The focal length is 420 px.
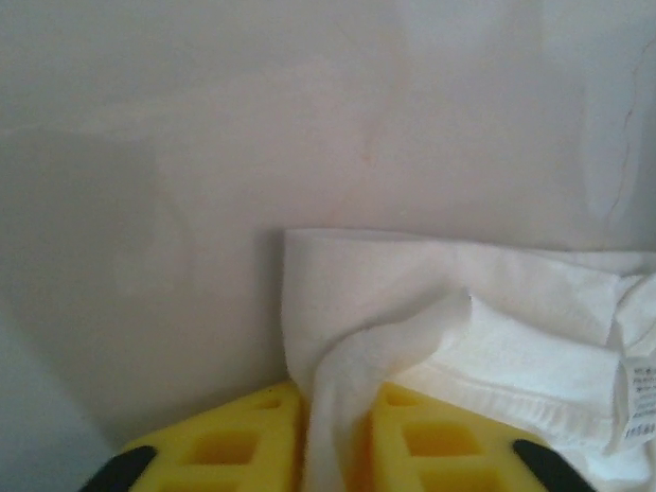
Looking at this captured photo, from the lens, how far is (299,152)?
0.085 m

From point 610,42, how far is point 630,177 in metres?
0.051

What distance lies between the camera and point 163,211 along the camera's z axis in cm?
7.2

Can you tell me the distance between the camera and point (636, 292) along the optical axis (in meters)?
0.154

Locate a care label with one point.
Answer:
[641, 399]

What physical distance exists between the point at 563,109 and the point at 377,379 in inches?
4.20

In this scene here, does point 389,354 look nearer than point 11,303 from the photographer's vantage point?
No

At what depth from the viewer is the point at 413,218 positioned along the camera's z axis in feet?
0.337

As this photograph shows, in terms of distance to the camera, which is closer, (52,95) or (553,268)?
(52,95)

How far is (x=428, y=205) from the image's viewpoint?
10.5 cm

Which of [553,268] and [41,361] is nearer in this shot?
[41,361]

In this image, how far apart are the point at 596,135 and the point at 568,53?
0.031 m

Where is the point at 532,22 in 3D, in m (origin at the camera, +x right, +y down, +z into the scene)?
(0.059, -0.065, 0.119)

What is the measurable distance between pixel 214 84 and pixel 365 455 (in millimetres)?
73

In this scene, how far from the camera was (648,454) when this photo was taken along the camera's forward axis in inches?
6.48

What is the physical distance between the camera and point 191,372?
0.078m

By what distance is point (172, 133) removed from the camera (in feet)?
0.235

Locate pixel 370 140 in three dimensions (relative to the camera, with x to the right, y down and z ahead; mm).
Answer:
(10, -24, 94)
